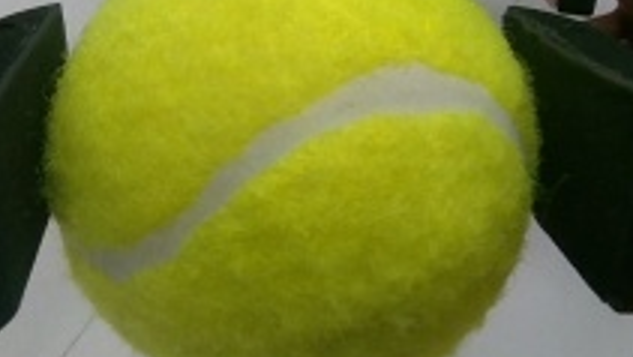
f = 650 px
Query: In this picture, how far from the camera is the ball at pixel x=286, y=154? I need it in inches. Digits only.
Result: 2.9
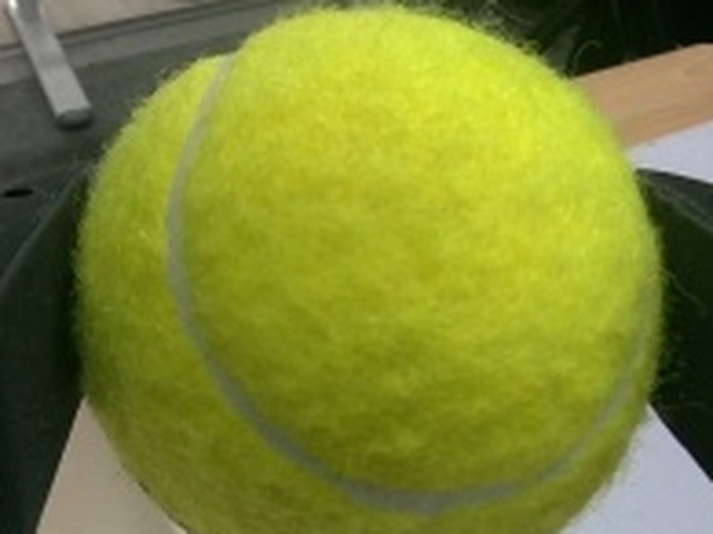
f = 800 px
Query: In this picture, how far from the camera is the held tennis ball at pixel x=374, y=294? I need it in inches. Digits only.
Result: 2.9
